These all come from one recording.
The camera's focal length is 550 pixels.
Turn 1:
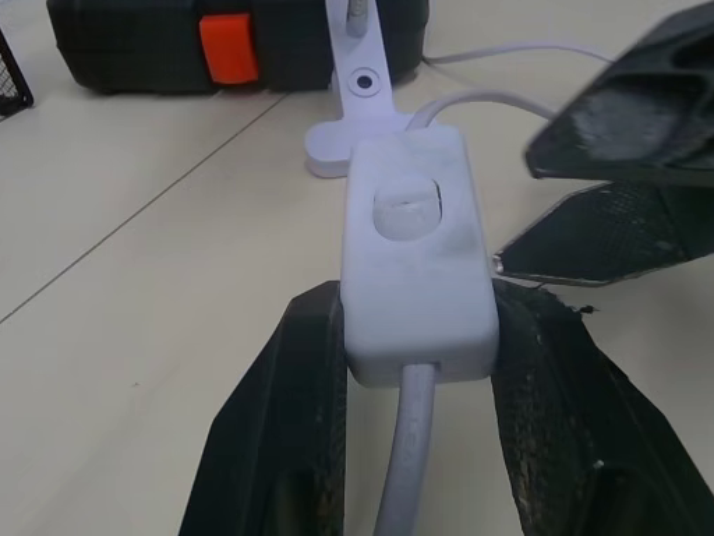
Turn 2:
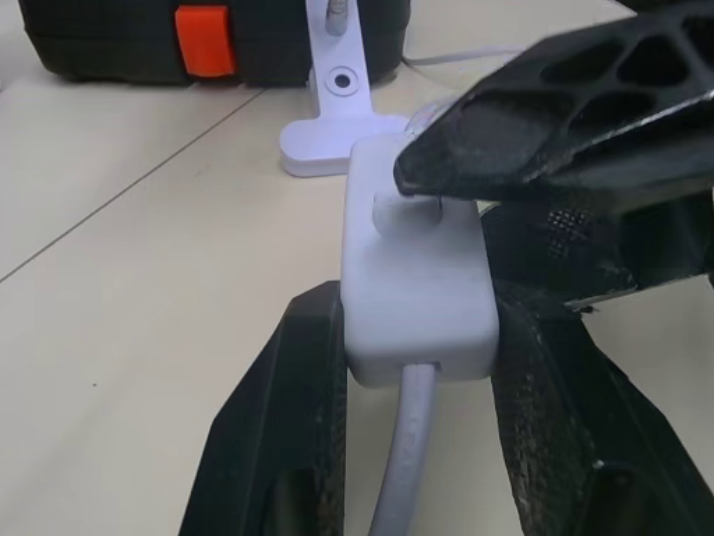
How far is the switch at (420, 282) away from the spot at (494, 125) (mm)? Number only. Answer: 25
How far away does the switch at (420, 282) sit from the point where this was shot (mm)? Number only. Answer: 83
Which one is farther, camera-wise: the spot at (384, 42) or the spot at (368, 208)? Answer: spot at (384, 42)
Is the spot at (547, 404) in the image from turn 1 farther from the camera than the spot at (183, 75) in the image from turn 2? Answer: nope
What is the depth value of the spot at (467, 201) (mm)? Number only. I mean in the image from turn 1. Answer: 95
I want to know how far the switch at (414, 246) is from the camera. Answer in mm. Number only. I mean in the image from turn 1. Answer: 91
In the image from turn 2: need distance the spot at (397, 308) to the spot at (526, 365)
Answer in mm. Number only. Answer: 20
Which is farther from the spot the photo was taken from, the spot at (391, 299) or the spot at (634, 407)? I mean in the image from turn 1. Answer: spot at (391, 299)
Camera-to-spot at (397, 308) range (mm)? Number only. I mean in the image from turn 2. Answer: 82
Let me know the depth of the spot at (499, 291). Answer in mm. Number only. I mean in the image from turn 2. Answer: 82
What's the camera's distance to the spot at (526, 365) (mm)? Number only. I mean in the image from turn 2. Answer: 72
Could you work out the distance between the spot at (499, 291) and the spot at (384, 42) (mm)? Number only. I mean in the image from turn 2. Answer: 319
